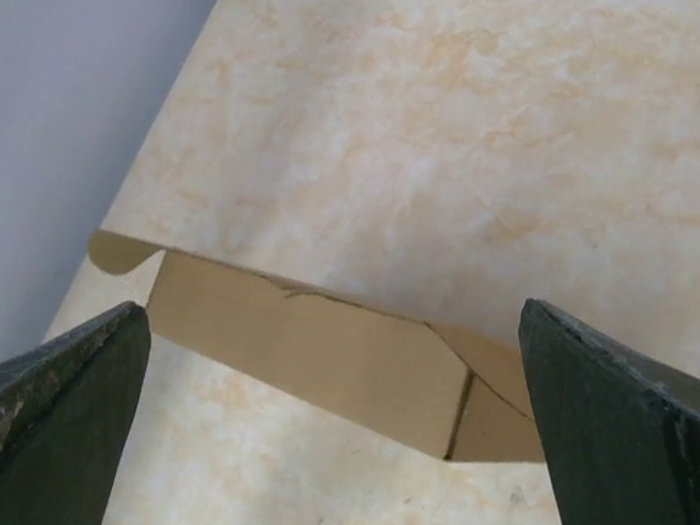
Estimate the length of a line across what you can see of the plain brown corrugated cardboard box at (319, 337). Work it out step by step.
Real span ≈ 6.0 cm
Opposite edges: (303, 397), (332, 294)
Apparent span = √((332 − 303)² + (397 − 294)²) = 107 px
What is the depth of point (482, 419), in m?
0.307
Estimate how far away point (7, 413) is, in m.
0.085
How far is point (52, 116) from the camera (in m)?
0.806
